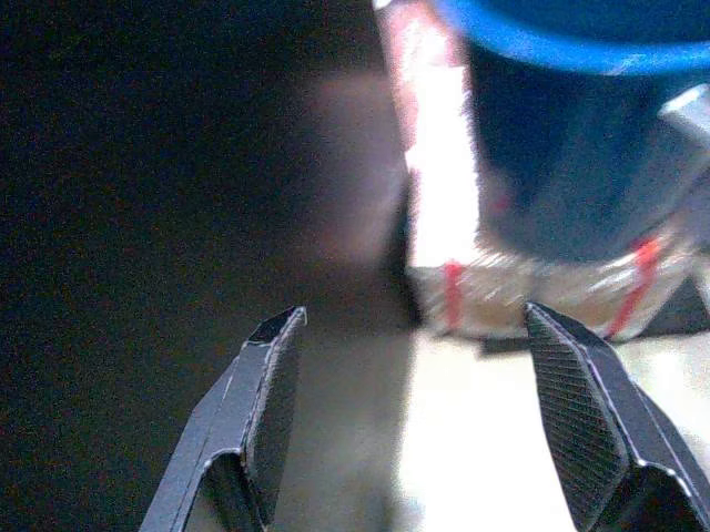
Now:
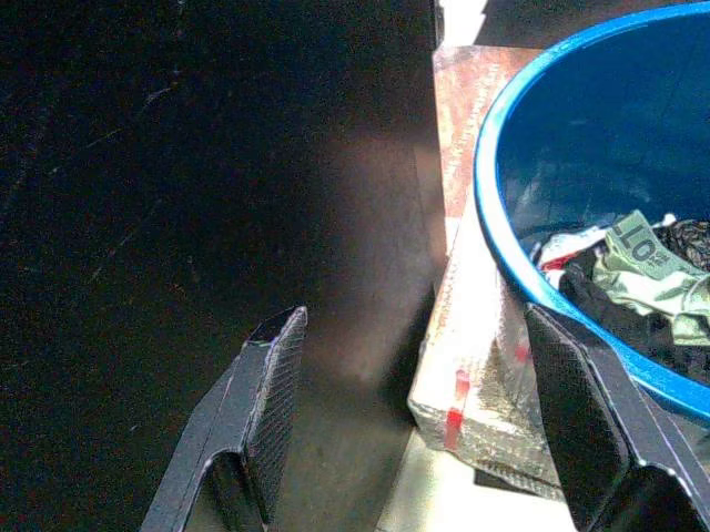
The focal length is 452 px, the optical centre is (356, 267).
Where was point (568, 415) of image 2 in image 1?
on the gripper
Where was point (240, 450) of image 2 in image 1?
on the gripper
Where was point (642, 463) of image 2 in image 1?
on the gripper
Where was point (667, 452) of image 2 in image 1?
on the gripper
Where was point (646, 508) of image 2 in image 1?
on the gripper
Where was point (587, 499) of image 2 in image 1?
on the gripper
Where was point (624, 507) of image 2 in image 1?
on the gripper
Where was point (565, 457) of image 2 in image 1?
on the gripper
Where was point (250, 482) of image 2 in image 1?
on the gripper
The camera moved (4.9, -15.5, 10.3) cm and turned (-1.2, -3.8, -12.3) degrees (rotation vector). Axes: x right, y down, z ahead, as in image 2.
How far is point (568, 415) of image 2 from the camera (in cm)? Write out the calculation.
Same point in image 1: it moves with the camera, so can't triangulate
Depth by eye: about 8.7 cm
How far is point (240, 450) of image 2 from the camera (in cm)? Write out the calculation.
Same point in image 1: it moves with the camera, so can't triangulate
Depth by eye: about 6.9 cm
